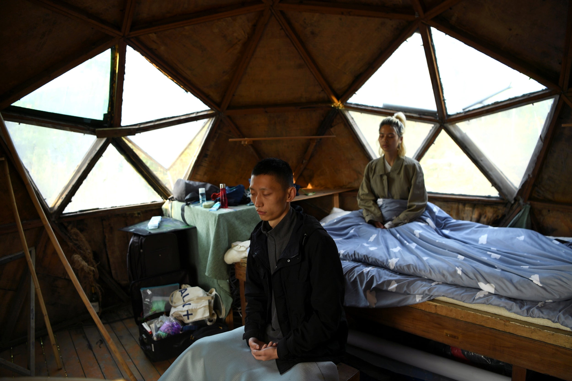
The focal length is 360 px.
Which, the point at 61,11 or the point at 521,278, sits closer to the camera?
the point at 521,278

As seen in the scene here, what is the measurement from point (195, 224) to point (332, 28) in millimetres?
2704

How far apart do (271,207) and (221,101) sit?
3245 mm

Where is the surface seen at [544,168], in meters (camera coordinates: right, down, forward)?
(2.65, -0.22, 3.67)

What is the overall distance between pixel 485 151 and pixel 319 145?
2.17m

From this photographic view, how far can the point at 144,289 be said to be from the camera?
3.53m

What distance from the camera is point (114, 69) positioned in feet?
12.8

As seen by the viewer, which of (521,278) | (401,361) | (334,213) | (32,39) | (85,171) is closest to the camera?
(521,278)

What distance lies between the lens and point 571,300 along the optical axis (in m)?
2.11

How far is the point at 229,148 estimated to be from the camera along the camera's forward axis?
5039 mm

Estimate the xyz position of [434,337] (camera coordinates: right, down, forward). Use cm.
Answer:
(100, 99, 241)

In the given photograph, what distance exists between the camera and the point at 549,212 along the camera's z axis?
370 centimetres

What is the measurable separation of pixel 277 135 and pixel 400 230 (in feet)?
8.28

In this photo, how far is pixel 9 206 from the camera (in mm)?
3416

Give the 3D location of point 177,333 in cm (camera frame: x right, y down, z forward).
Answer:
(-97, 127, 319)

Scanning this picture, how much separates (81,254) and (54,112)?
5.03 ft

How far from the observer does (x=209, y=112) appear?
4.71 m

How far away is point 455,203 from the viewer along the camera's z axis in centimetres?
441

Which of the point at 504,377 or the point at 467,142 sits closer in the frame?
the point at 504,377

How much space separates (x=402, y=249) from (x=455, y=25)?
7.61 ft

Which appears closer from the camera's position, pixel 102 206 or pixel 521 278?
pixel 521 278

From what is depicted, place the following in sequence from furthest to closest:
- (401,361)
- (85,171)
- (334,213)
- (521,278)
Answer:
(334,213), (85,171), (401,361), (521,278)

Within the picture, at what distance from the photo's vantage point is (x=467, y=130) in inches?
166
